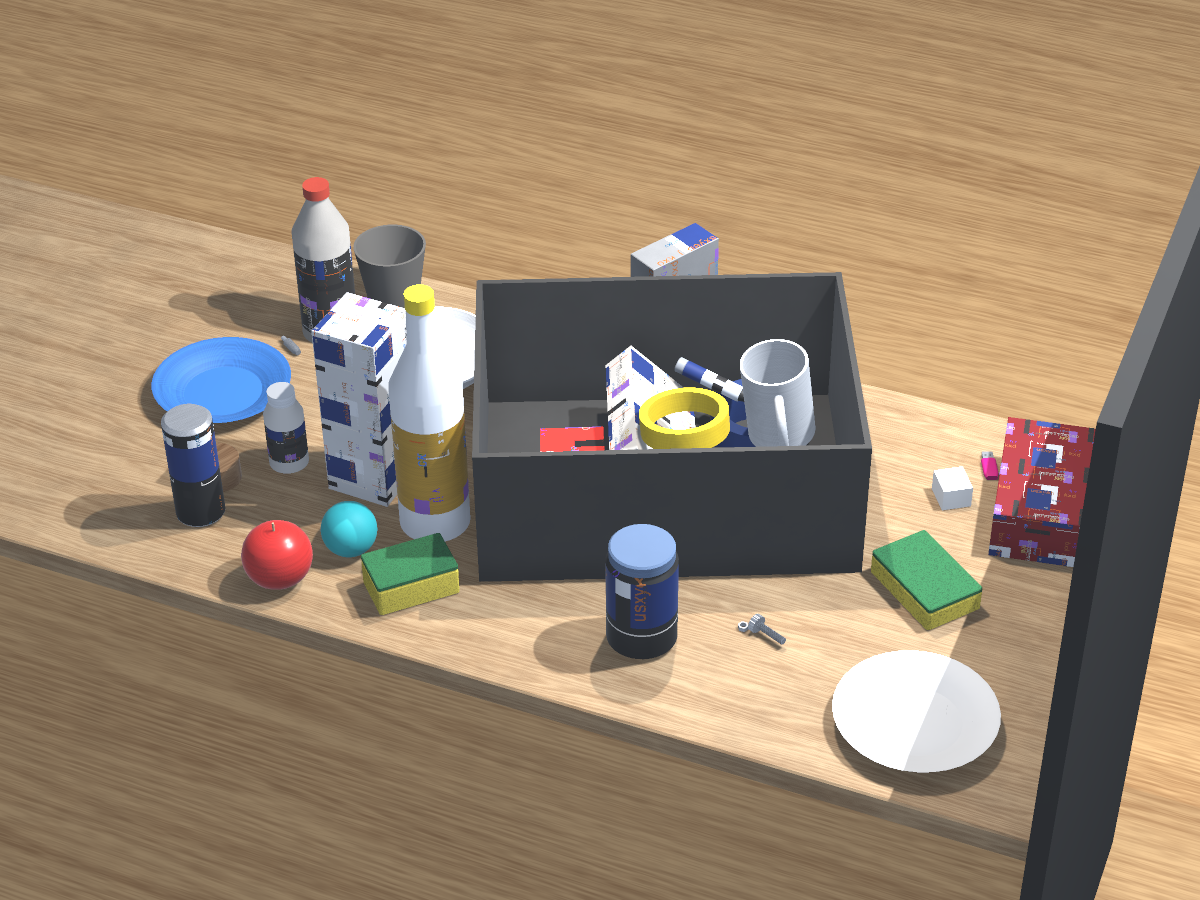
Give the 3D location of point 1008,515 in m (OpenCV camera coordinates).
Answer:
(0.423, 0.068, 2.472)

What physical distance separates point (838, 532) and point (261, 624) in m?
0.60

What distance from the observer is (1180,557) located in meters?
3.46

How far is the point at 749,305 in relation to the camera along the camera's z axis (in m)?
2.63

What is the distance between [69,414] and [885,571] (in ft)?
3.10

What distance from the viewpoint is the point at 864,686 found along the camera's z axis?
92.59 inches

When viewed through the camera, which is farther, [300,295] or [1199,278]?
[300,295]

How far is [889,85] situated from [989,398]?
3.068ft

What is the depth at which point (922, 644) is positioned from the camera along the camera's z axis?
2.41m

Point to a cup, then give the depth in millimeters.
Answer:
(390, 261), 2869 millimeters

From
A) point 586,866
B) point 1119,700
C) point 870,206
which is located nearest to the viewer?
point 1119,700

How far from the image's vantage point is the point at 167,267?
9.591 ft

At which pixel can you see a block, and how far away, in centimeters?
(952, 488), 255.2 centimeters

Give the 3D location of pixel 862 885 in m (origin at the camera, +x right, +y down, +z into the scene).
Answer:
(0.331, 0.548, 3.002)

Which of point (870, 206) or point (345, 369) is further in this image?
point (870, 206)

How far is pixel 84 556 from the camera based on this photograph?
2524 millimetres

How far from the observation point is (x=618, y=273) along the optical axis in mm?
4009

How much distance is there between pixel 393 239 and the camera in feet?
9.36

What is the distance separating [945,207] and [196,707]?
1.65 meters
